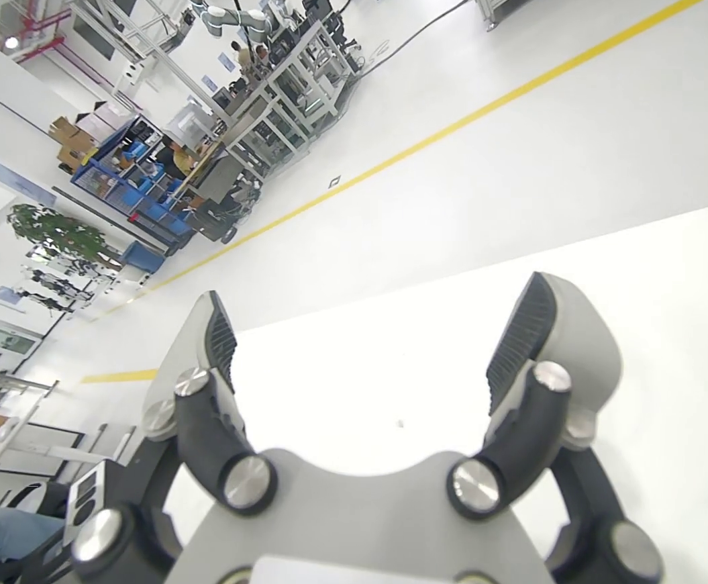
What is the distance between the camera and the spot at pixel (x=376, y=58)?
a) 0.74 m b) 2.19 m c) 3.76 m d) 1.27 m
c)
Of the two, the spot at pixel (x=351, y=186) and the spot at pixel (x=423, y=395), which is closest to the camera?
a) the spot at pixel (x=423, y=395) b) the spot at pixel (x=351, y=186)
a)
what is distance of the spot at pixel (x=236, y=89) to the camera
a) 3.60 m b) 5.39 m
a)
